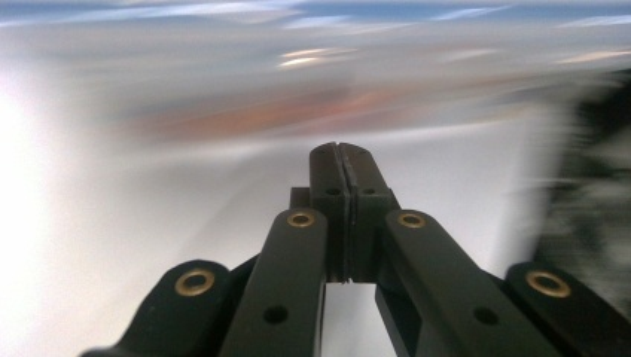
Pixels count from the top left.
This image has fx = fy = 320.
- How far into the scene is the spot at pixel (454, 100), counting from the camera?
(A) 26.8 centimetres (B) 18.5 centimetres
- (B)
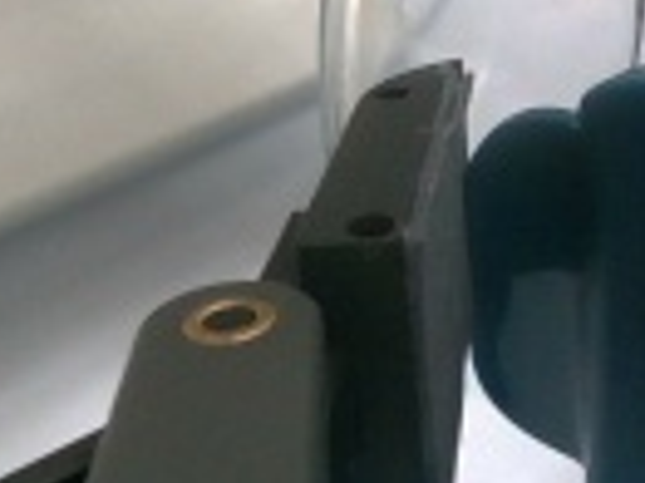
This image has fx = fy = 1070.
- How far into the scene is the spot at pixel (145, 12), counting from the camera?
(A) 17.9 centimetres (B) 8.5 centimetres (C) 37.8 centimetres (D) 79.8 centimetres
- (C)
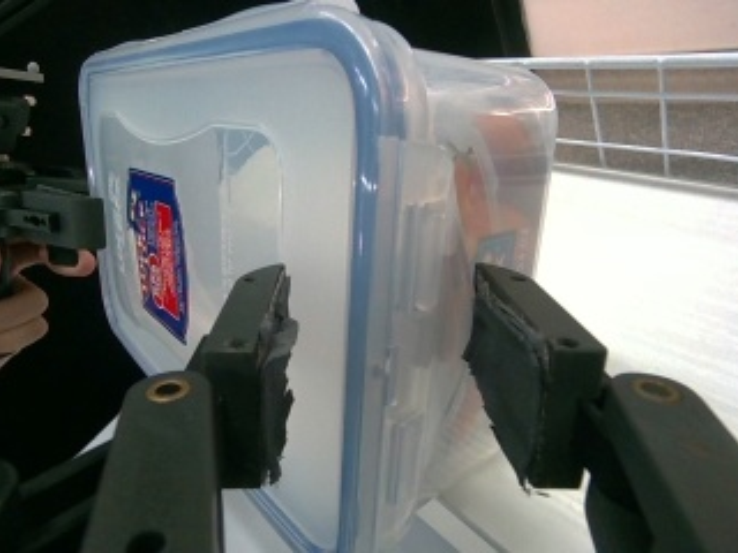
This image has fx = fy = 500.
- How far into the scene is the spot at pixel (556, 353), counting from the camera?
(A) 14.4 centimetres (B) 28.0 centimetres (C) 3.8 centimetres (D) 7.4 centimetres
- (D)
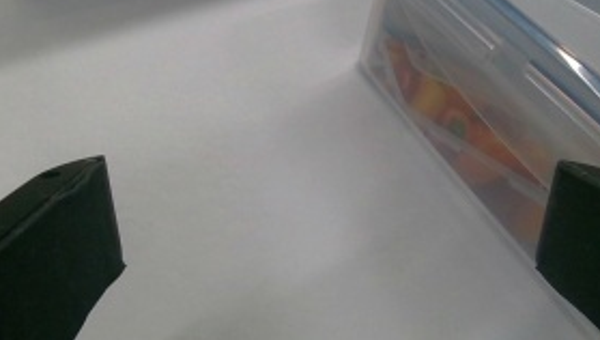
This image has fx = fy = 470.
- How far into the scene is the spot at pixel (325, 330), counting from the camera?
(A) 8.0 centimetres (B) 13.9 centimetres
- (B)
